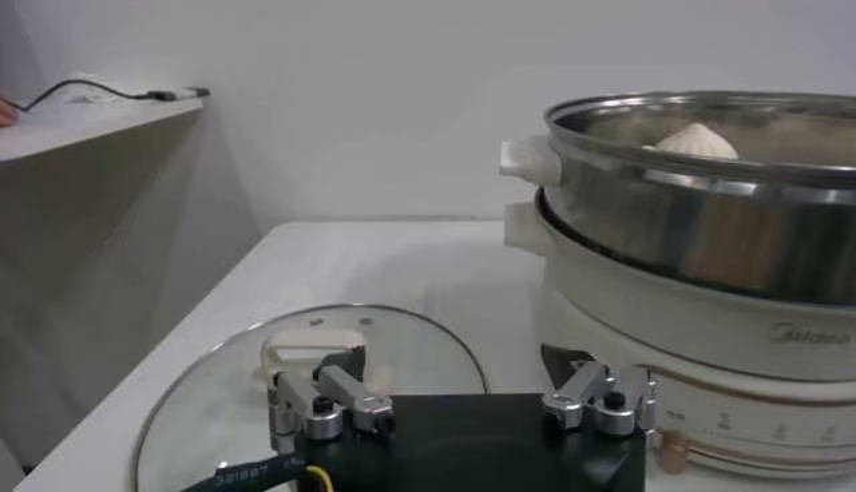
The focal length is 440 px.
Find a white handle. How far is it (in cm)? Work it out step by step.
Pixel: (530, 161)
Edges: (500, 160), (559, 160)
Size in the image = 559 - 500 = 59 px
Real size ~ 4.4 cm
Depth = focal length * real size / size in the image = 440 * 4.4 / 59 = 32.8 cm
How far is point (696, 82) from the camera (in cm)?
61.3
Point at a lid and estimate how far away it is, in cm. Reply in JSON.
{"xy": [203, 431], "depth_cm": 35.7}
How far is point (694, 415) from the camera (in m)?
0.28
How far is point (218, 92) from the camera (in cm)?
67.4
